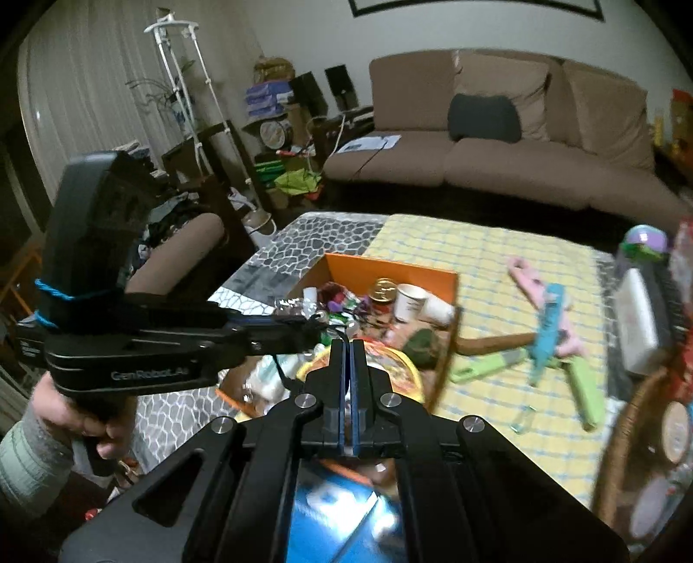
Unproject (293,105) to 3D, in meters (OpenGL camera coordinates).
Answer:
(-0.377, 1.275, -1.629)

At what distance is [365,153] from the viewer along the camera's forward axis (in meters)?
1.175

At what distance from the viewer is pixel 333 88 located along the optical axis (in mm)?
1526

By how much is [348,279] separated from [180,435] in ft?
1.436

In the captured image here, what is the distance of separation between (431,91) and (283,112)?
41.36 inches

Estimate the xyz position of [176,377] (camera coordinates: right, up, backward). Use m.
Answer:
(-0.062, -0.036, -0.080)

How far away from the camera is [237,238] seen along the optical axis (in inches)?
46.81

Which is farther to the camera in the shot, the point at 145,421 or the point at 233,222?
the point at 233,222

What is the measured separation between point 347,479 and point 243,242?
117.2 centimetres

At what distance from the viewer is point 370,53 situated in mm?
1292

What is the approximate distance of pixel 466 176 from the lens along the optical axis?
0.923 metres

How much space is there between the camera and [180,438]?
0.354m

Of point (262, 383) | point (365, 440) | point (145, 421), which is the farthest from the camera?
point (145, 421)

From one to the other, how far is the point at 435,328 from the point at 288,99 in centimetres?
192.4

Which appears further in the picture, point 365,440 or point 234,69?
point 234,69

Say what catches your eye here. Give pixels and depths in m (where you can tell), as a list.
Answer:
- carabiner [522,418]: 0.266 m
- cord [343,337]
- blue marker [548,329]: 0.307 m
- orange box [390,266]: 0.423 m
- wicker basket [623,415]

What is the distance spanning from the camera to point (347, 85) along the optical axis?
1.504 meters

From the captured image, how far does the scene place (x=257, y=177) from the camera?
1485mm
